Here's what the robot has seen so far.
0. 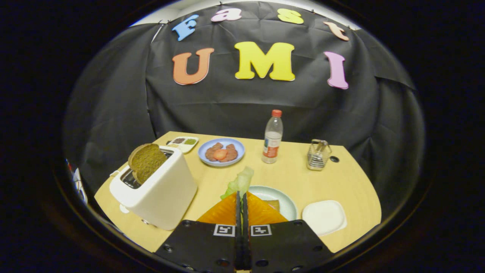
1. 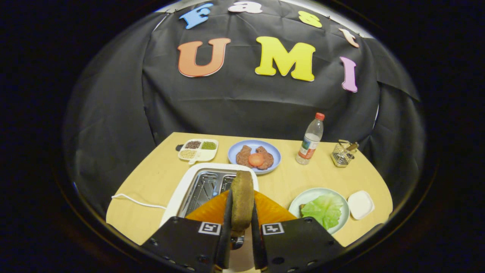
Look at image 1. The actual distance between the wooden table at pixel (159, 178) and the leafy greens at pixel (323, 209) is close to 499 mm.
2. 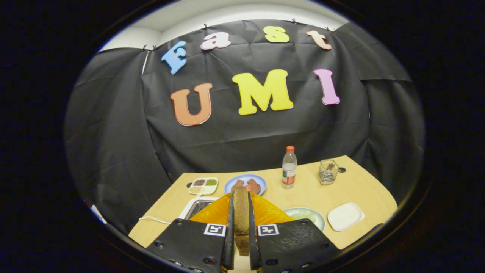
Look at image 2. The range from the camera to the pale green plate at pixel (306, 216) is 286 mm.
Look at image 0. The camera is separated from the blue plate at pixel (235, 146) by 562 mm.
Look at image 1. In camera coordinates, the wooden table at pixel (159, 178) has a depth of 314 mm.
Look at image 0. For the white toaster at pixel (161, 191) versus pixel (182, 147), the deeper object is pixel (182, 147).
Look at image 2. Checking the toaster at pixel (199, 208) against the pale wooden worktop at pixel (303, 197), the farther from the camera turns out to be the pale wooden worktop.
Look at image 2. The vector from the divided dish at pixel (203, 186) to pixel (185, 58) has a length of 1016 mm.
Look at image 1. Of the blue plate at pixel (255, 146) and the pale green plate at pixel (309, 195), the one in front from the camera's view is the pale green plate.
